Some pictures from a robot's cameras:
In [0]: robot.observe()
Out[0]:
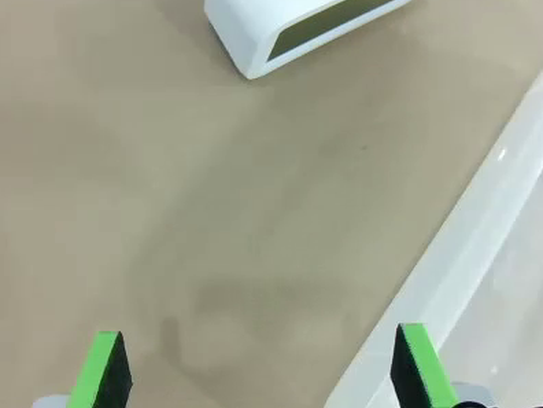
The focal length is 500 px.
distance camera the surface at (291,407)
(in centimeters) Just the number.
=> 26.1
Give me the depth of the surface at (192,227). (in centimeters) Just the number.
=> 26.4
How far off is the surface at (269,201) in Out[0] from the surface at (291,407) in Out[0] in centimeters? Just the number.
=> 11.5
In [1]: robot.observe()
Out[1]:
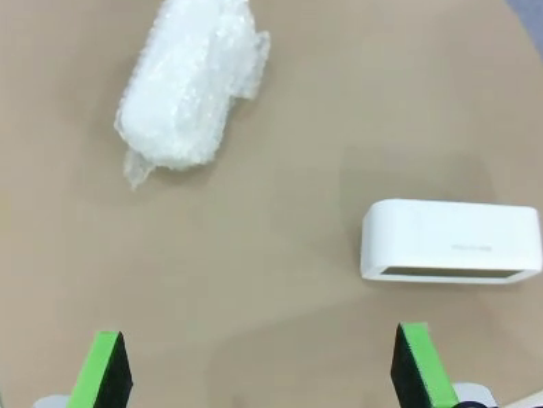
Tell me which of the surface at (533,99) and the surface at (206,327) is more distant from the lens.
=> surface at (533,99)
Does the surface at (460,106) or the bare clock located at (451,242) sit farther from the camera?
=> surface at (460,106)
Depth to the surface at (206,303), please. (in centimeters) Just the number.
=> 39.4
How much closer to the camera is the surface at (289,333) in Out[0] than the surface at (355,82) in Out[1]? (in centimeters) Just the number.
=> 18.8
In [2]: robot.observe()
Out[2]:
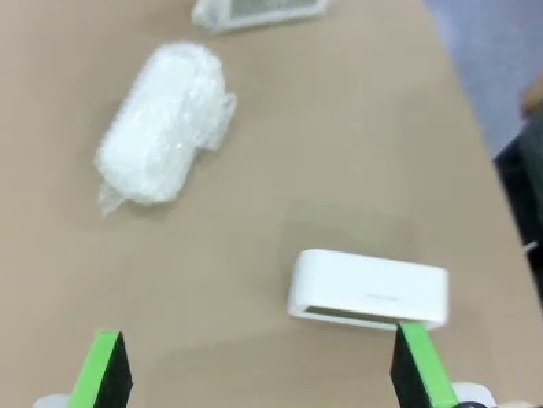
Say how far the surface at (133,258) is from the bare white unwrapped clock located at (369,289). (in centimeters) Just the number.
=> 22.5
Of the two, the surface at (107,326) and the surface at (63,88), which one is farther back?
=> surface at (63,88)
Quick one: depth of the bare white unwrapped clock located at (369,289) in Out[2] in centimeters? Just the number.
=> 40.7
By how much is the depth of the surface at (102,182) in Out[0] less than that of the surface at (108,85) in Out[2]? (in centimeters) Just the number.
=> 28.4
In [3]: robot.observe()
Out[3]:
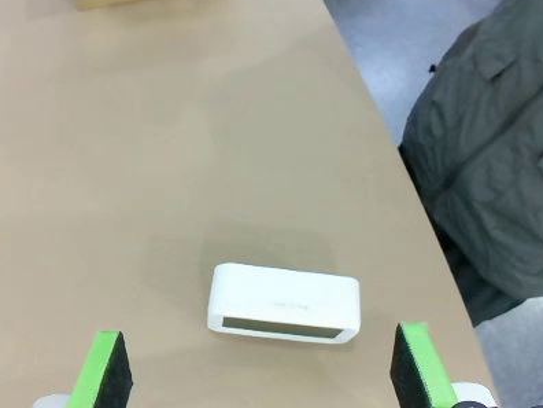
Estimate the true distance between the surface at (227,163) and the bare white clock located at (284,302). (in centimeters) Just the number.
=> 20.4
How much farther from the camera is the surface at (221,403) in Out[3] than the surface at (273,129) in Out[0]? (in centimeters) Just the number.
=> 16.5
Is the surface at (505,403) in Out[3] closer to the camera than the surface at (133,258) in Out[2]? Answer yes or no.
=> no
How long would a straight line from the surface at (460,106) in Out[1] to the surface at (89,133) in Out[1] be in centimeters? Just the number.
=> 35.0
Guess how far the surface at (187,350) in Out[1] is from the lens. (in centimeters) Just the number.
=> 38.2
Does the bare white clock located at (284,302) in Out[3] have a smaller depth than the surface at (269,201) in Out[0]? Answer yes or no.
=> no
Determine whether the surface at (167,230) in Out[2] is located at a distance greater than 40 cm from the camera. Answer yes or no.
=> yes
